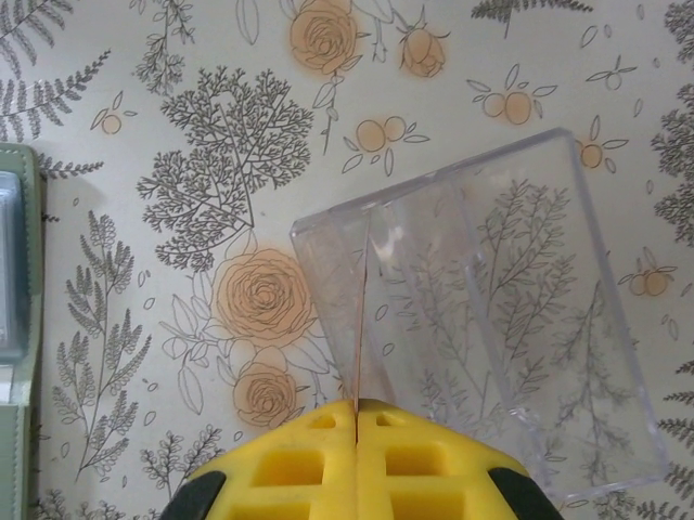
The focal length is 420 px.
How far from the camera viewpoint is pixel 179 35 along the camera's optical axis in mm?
164

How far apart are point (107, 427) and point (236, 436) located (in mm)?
53

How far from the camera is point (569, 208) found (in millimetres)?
175

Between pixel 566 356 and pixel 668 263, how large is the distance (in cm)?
5.9

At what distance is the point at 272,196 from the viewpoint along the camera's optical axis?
170mm

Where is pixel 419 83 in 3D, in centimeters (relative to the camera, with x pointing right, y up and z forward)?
(2.8, 7.1, 16.9)

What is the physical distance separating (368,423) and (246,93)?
0.452 feet

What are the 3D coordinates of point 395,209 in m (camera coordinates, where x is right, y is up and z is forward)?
(0.018, 0.020, 0.172)

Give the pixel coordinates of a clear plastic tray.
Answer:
(510,326)

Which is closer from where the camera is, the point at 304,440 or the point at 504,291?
the point at 304,440

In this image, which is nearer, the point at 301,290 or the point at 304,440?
the point at 304,440

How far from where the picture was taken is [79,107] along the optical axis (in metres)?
0.164

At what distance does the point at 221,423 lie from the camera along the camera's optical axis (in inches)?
6.88

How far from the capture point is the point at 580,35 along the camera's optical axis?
0.171m

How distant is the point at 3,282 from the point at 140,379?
61mm

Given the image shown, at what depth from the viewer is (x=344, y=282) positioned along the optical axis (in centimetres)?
17.3

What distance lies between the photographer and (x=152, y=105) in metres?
0.165
